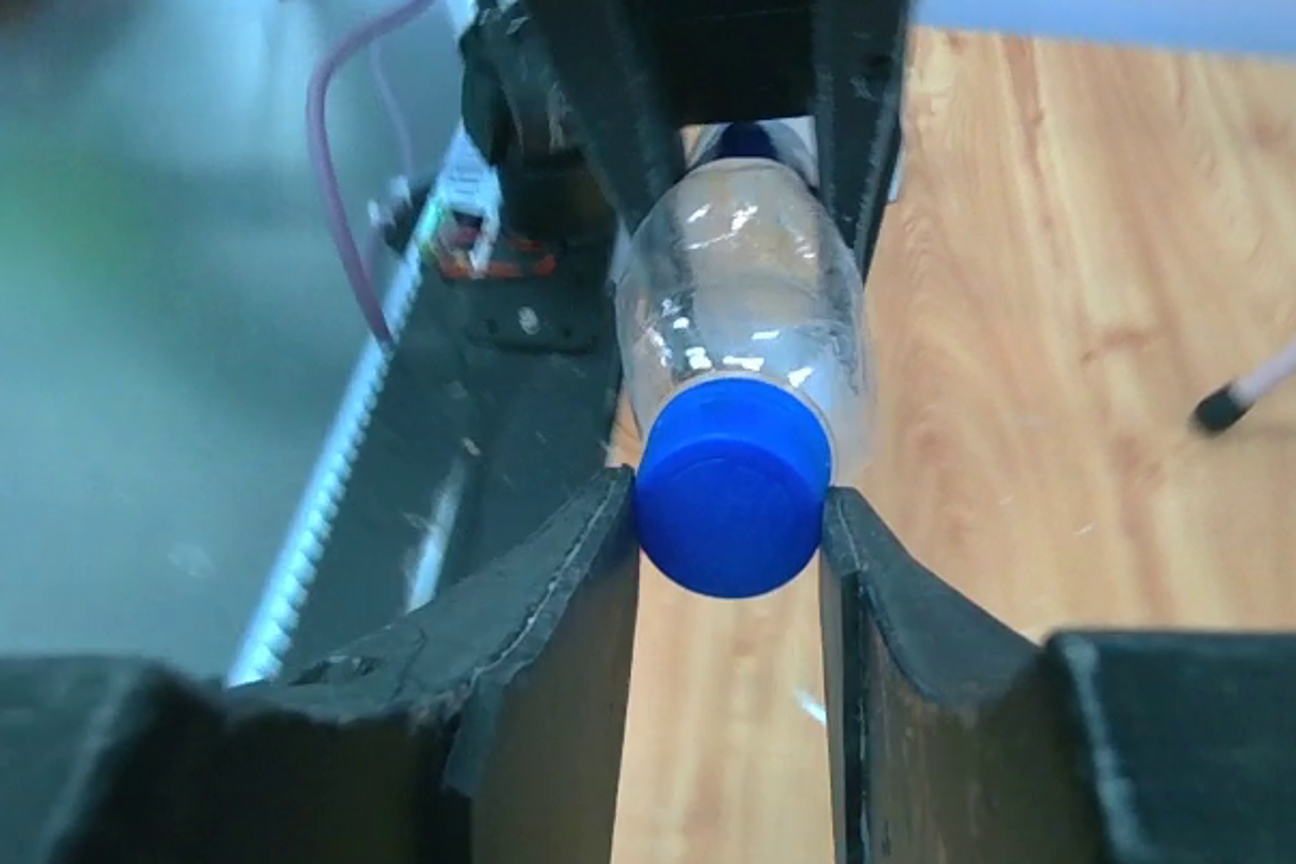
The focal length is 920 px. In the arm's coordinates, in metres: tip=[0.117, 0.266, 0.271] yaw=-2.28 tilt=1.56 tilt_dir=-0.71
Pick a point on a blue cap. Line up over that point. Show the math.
Blue cap: at (734, 470)
Where the gripper would land: (730, 500)
Error right in the image: about 0.000 m
Error up in the image: about -0.004 m
Image right, in the arm's axes = (cos(yaw), sin(yaw)) = (cos(-2.28), sin(-2.28)) = (-0.651, -0.759)
Image up, in the arm's axes = (-sin(yaw), cos(yaw)) = (0.759, -0.651)
Move = error right * image right + error up * image up = 0.000 * (-0.651, -0.759) + (-0.004) * (0.759, -0.651) = (-0.003, 0.003) m
New position = tip + move = (0.117, 0.266) + (-0.003, 0.003) = (0.114, 0.269) m
Distance to move = sqrt((-0.003)^2 + 0.003^2) = 0.004 m
Lined up already (within 0.02 m)? 0.004 < 0.02, so yes
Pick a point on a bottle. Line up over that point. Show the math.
Bottle: at (741, 292)
Where the gripper would land: (730, 500)
Error right in the image: about 0.000 m
Error up in the image: about 0.040 m
Image right, in the arm's axes = (cos(yaw), sin(yaw)) = (cos(-2.28), sin(-2.28)) = (-0.651, -0.759)
Image up, in the arm's axes = (-sin(yaw), cos(yaw)) = (0.759, -0.651)
Move = error right * image right + error up * image up = 0.000 * (-0.651, -0.759) + 0.040 * (0.759, -0.651) = (0.030, -0.026) m
New position = tip + move = (0.117, 0.266) + (0.030, -0.026) = (0.147, 0.240) m
Distance to move = sqrt(0.030^2 + (-0.026)^2) = 0.040 m
Lined up already (within 0.02 m)? 0.040 >= 0.02, so no
